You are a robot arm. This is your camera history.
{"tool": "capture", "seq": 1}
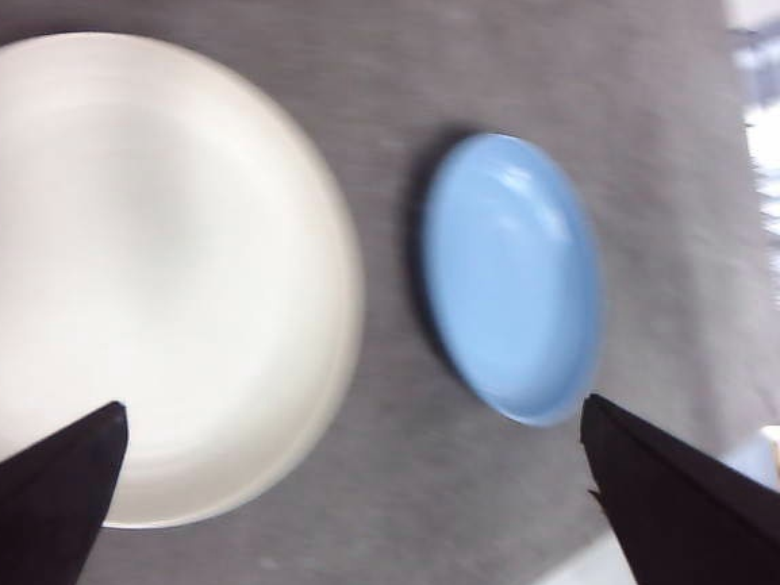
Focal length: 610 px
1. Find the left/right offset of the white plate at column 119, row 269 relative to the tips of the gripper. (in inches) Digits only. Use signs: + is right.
-4.2
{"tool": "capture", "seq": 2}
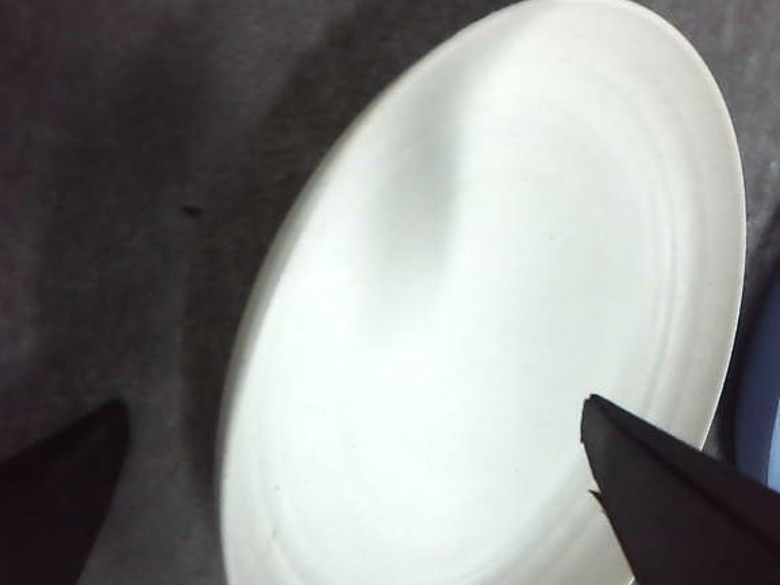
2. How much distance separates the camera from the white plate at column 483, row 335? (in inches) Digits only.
7.3
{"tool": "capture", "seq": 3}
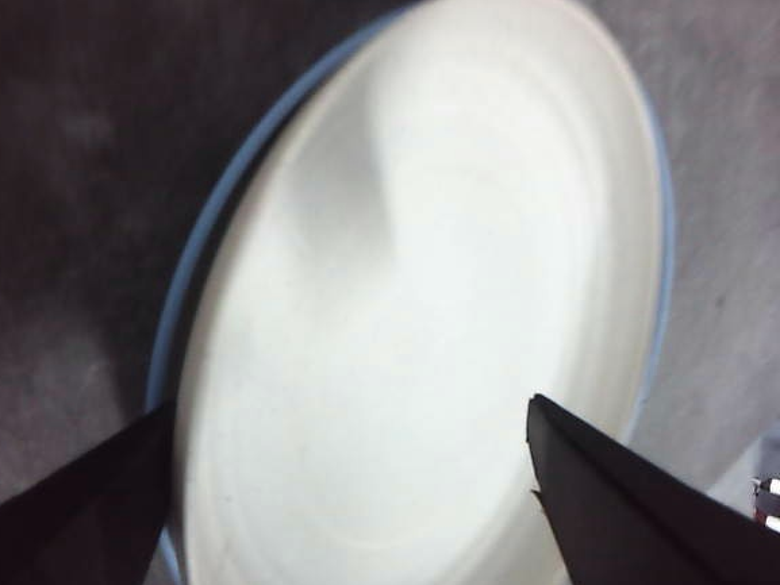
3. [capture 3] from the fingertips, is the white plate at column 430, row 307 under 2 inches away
No.
